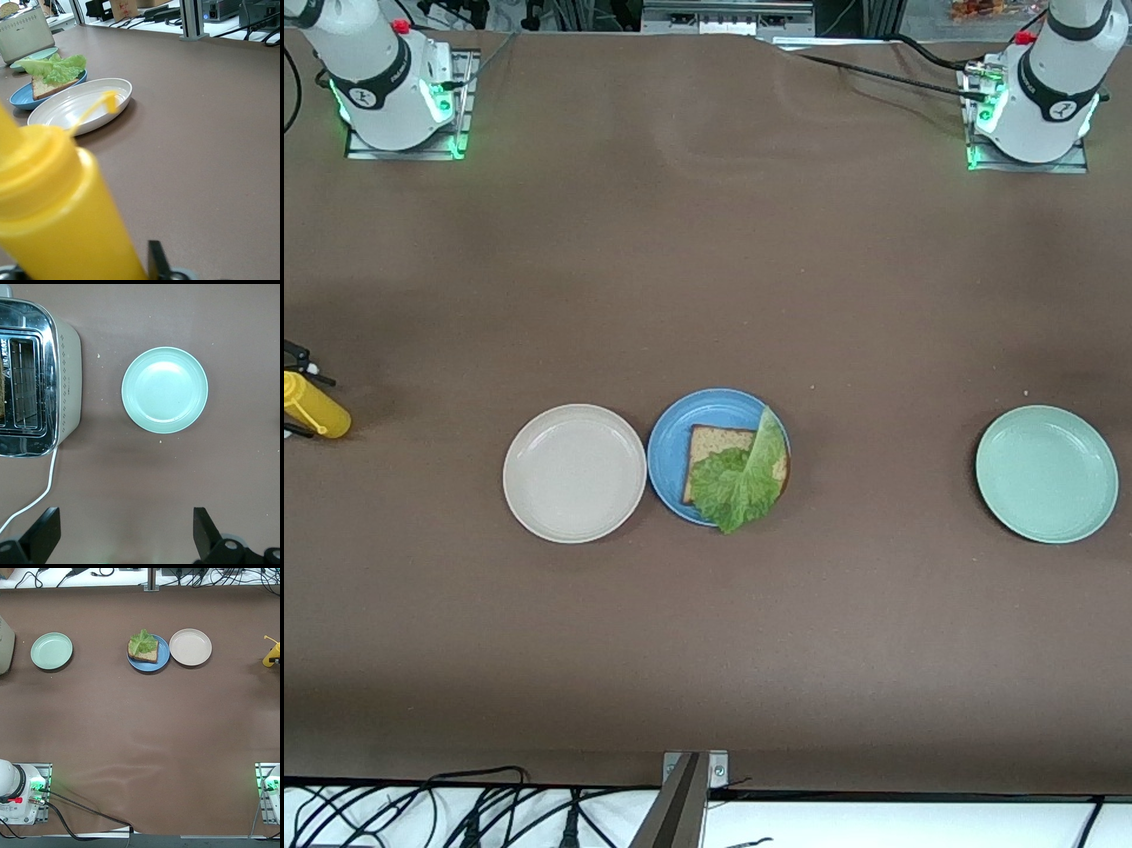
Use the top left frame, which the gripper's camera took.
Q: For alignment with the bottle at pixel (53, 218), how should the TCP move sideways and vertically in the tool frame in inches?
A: Left 0.3 inches, up 2.0 inches.
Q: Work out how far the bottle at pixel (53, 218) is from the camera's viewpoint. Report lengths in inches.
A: About 3.0 inches.
